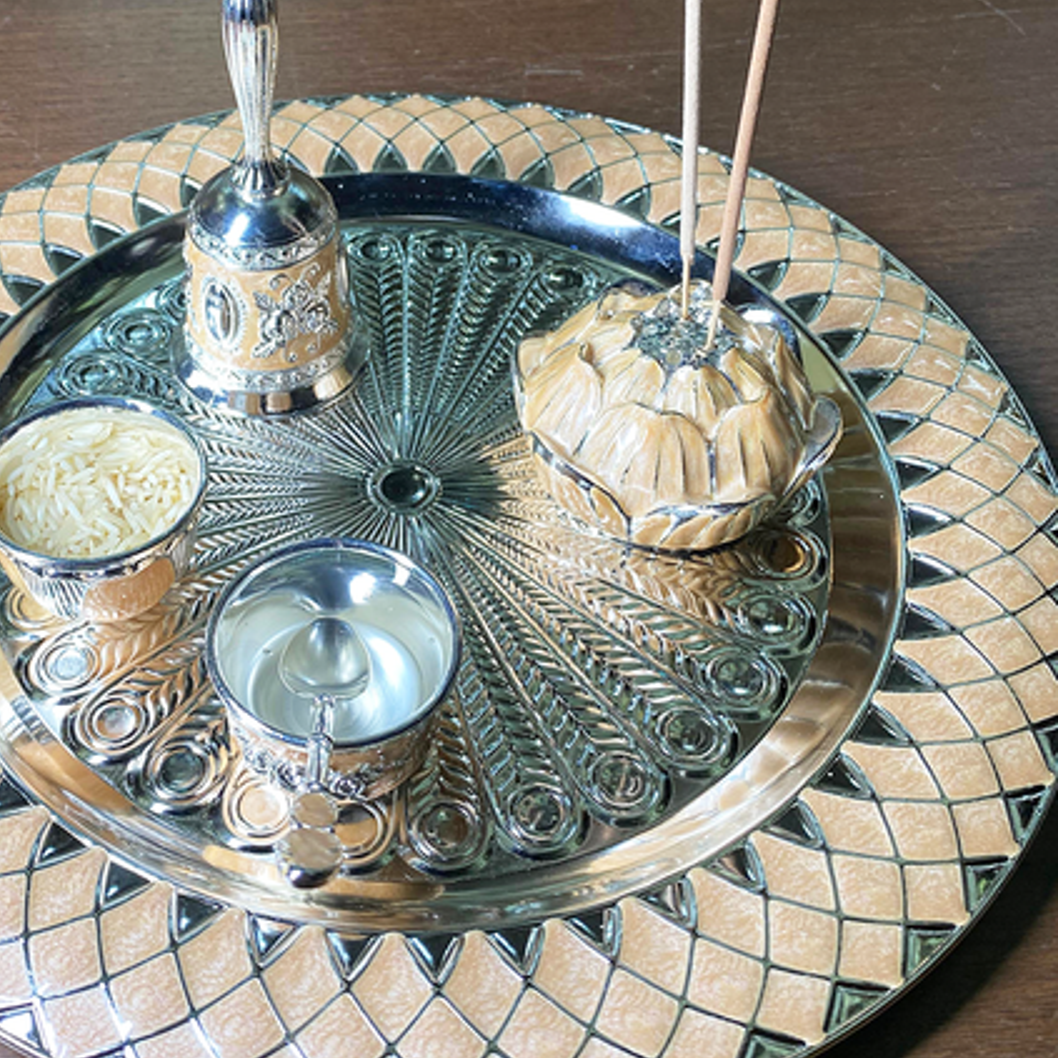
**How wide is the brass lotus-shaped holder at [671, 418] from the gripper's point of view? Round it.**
3 in

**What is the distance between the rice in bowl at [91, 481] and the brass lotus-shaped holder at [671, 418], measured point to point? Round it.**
5 in

